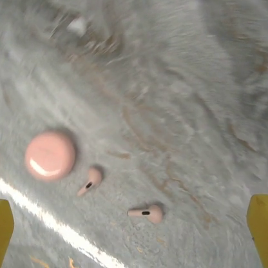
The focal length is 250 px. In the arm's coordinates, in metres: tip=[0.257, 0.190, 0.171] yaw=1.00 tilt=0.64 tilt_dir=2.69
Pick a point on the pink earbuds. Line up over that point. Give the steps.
Pink earbuds: pixel (91, 180)
Spot straight below the gripper: (144, 179)
Offset right in the image ≈ -0.051 m
Offset up in the image ≈ 0.002 m
Image right, in the arm's axes = (cos(yaw), sin(yaw)) = (cos(1.00), sin(1.00)) = (0.540, 0.841)
Image up, in the arm's axes = (-sin(yaw), cos(yaw)) = (-0.841, 0.540)
Move = offset right × image right + offset up × image up = -0.051 × (0.540, 0.841) + 0.002 × (-0.841, 0.540) = (-0.029, -0.042) m
New position = tip + move = (0.257, 0.190) + (-0.029, -0.042) = (0.228, 0.148) m
Length of the move = √((-0.029)² + (-0.042)²) = 0.051 m
Lined up before the move (within 0.02 m)? 0.051 ≥ 0.02, so no
